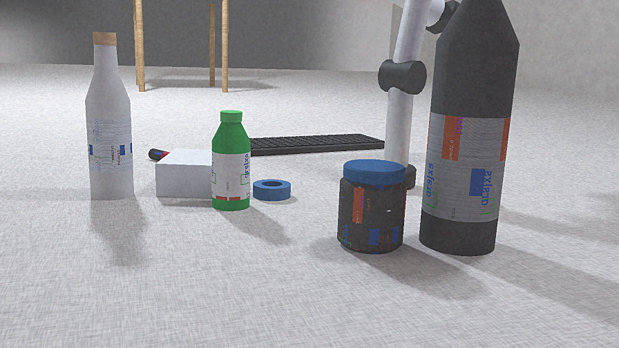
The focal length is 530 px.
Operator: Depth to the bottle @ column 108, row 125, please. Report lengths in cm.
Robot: The camera is 72.9 cm from the bottle @ column 108, row 125.
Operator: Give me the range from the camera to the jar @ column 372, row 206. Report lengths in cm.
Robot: It's about 57.1 cm away.
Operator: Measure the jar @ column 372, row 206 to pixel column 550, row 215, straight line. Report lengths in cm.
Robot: Somewhere around 33.6 cm.
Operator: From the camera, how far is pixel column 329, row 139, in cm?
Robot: That's 122.1 cm.
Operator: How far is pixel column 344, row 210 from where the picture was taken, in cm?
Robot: About 59.1 cm.
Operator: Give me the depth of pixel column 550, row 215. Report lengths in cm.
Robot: Somewhere near 75.8 cm.
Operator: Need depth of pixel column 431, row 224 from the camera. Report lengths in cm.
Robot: I'd say 60.7 cm.
